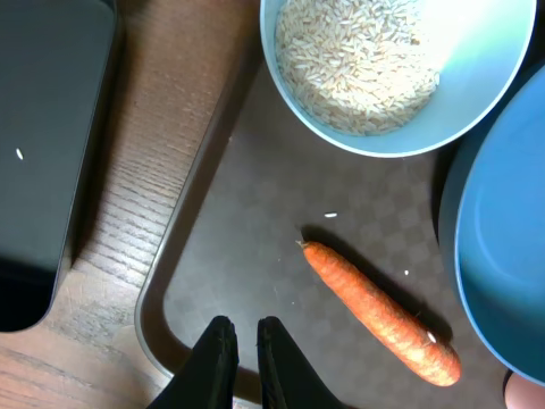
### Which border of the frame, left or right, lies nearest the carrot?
right

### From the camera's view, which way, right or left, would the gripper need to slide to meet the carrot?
right

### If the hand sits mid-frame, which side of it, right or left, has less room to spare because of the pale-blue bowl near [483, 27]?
right

